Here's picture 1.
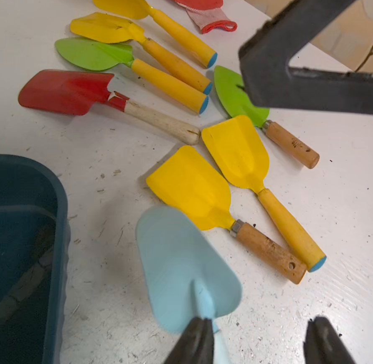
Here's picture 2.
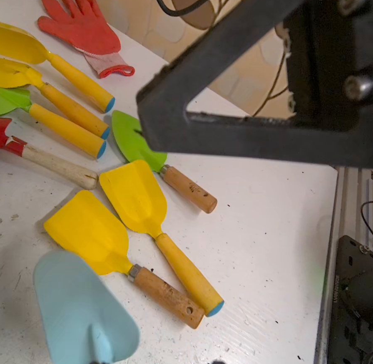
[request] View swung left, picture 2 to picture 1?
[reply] Yes
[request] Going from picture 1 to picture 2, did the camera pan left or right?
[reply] Right
